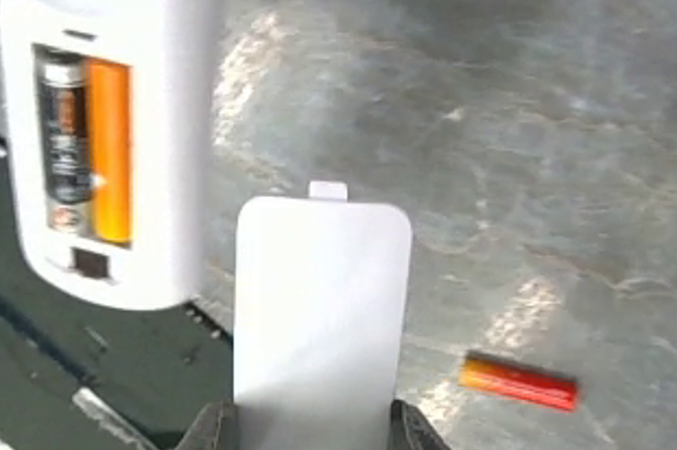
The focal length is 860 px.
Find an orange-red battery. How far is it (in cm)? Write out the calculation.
Position in the image: (488, 376)
Edge pixels: (461, 368), (577, 398)
Size in pixels = sqrt((577 - 461)^2 + (398 - 368)^2) = 120 px
Actual size: about 4.3 cm
Depth = focal length * actual size / size in pixels = 860 * 4.3 / 120 = 30.8 cm
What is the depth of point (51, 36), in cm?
15.9
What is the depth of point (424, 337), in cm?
32.6
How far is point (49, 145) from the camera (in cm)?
17.4
